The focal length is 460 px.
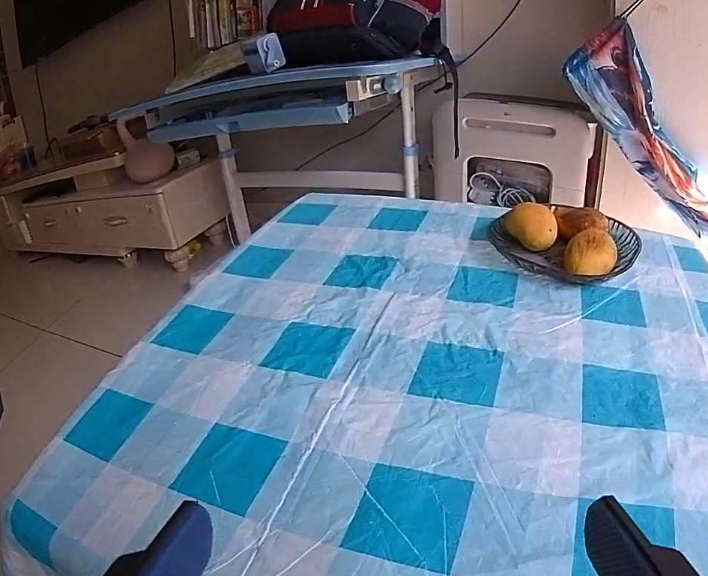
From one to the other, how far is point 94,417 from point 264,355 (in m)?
0.14

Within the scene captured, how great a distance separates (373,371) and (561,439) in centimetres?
12.8

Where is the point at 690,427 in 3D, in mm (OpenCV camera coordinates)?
(203, 75, 215)

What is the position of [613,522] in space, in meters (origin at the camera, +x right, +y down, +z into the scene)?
(0.057, 0.050, 0.080)

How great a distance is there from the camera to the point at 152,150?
1.31m

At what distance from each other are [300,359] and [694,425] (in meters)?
0.27

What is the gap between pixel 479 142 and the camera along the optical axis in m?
0.95

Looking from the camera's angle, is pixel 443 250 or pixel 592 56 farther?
pixel 592 56

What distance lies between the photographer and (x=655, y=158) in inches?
29.28

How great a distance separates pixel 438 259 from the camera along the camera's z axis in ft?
1.38

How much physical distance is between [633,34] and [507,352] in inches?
31.75

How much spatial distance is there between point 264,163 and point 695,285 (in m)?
1.38

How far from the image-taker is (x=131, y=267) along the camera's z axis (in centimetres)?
155.5

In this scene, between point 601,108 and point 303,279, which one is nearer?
point 303,279

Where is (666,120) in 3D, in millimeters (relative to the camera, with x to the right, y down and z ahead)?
(601, -372, 729)

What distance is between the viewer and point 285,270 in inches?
17.12

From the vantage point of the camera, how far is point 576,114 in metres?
0.88

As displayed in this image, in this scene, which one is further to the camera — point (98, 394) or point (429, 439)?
point (98, 394)

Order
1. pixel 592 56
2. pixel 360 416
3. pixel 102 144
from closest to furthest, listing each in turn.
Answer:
pixel 360 416
pixel 592 56
pixel 102 144

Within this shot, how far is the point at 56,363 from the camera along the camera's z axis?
3.691 feet

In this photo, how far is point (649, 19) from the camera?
657 mm

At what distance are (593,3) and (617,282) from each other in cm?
93.8

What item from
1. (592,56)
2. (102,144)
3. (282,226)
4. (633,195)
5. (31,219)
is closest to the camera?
(282,226)
